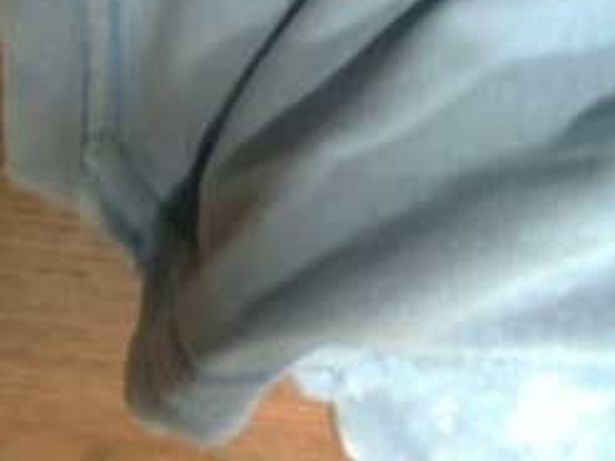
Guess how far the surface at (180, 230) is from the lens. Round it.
Around 0.18m.
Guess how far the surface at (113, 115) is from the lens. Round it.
Around 0.16m.
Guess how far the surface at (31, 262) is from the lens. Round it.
Around 0.18m.
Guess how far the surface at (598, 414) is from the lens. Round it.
Around 0.21m.
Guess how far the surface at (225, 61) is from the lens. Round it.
Around 0.16m.
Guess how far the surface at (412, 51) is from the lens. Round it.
Around 0.16m.
